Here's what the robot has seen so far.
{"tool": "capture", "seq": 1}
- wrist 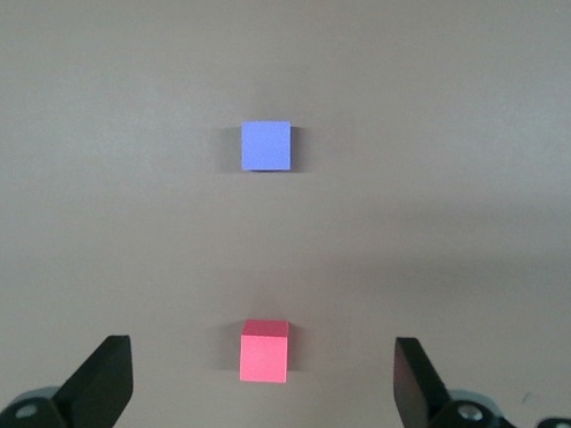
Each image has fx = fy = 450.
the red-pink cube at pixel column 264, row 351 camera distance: 59.0cm
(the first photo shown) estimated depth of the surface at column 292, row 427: 65.7cm
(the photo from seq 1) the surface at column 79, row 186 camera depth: 62.4cm
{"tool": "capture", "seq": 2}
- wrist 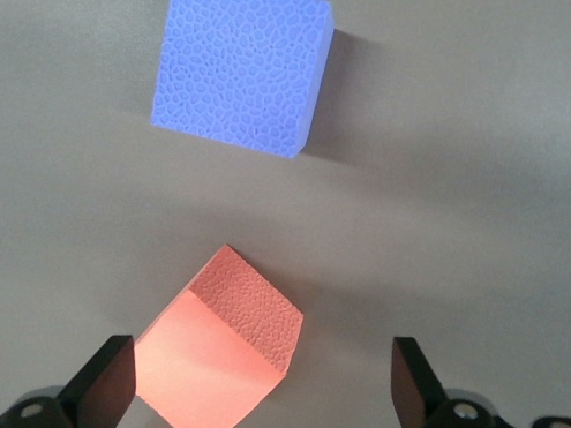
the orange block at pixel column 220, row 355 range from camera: 19.9cm
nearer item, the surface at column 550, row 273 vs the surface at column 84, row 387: The surface at column 84, row 387
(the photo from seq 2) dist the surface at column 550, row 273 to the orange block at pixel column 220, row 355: 17.2cm
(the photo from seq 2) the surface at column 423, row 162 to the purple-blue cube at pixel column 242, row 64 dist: 10.9cm
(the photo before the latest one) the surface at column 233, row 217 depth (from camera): 62.6cm
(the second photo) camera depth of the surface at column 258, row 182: 23.8cm
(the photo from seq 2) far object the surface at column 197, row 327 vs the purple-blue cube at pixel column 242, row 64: The surface at column 197, row 327
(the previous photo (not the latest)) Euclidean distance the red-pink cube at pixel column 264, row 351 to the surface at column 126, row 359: 45.9cm
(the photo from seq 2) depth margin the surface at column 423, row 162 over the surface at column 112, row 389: 8.9cm
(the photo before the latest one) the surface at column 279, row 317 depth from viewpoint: 64.1cm
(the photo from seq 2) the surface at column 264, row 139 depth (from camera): 17.2cm
